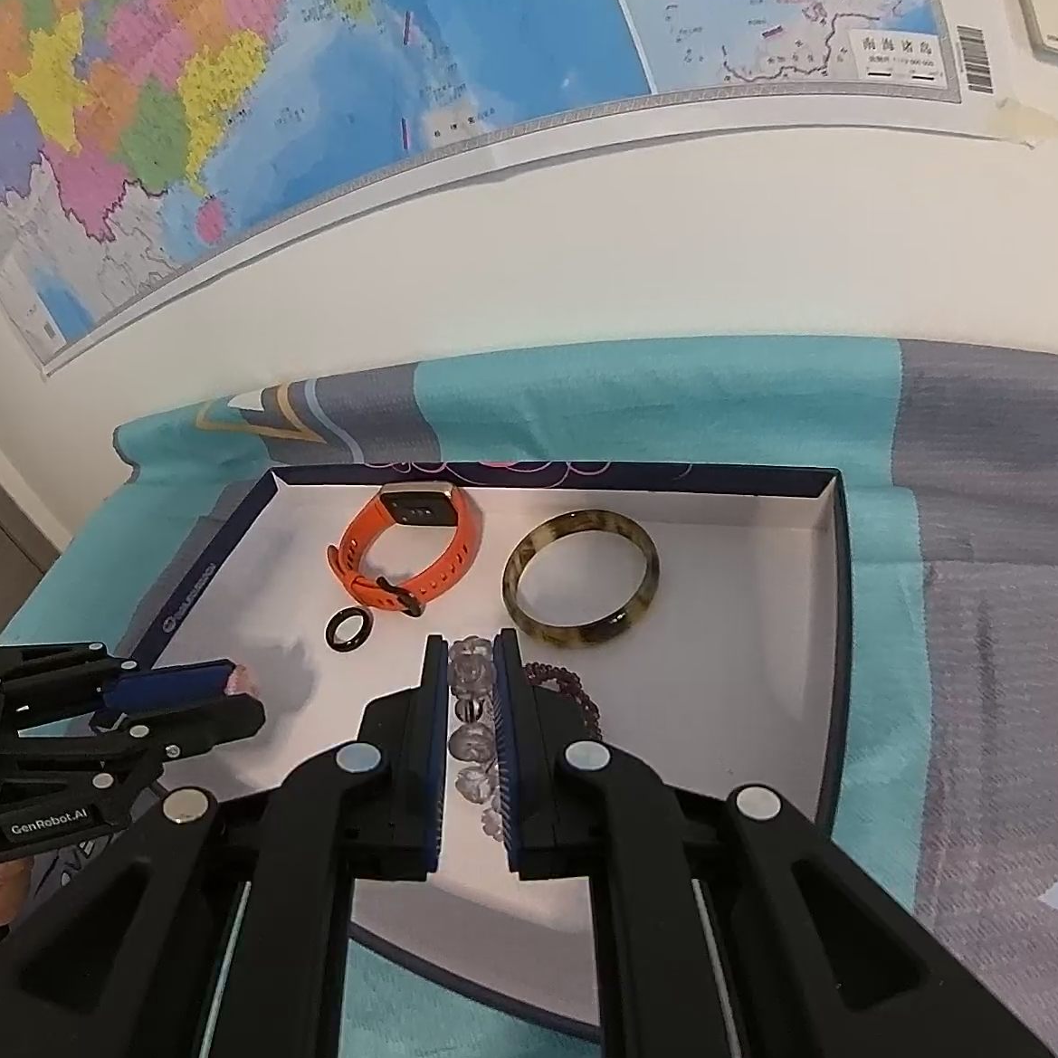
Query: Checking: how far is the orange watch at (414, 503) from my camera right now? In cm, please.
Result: ~26.0 centimetres
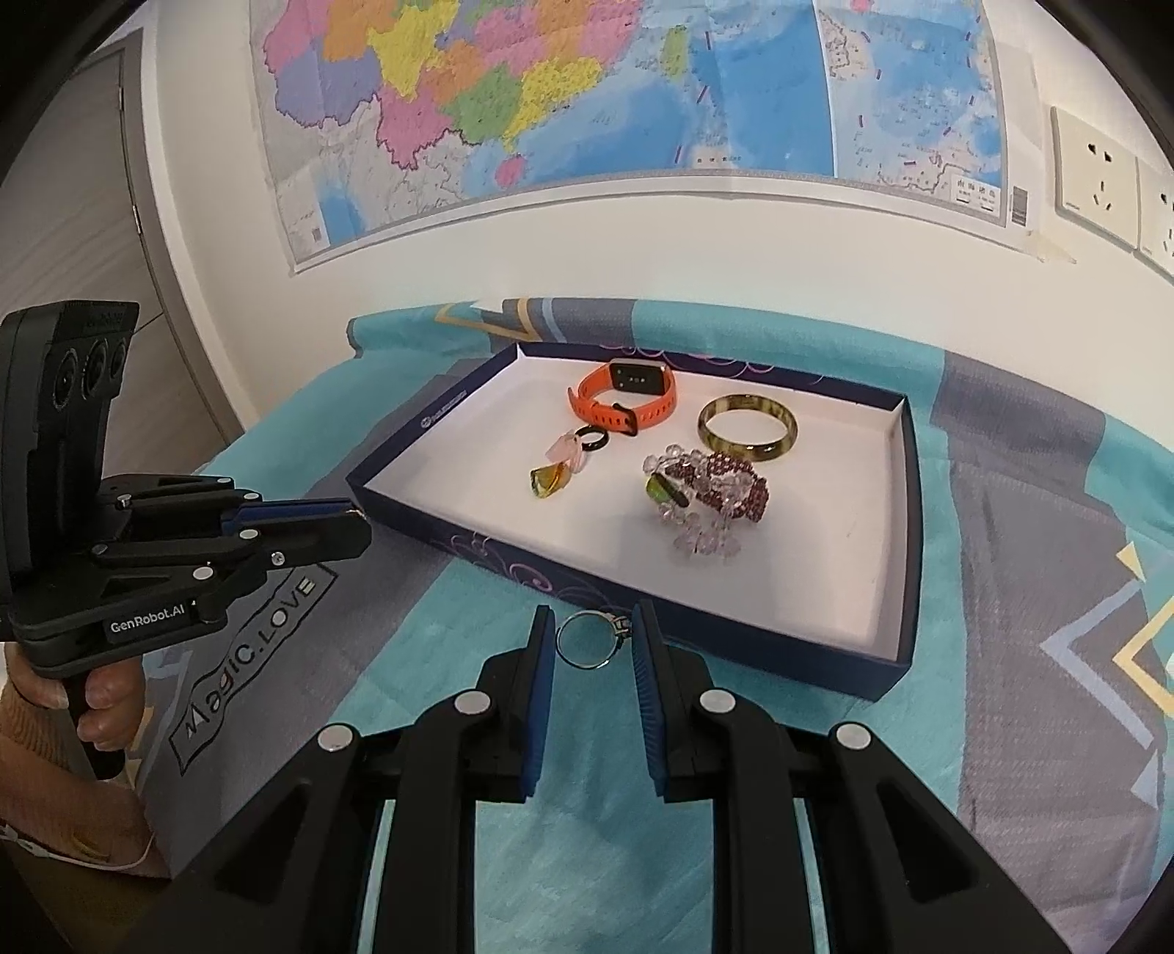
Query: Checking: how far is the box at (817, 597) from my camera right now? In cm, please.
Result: ~17.5 centimetres
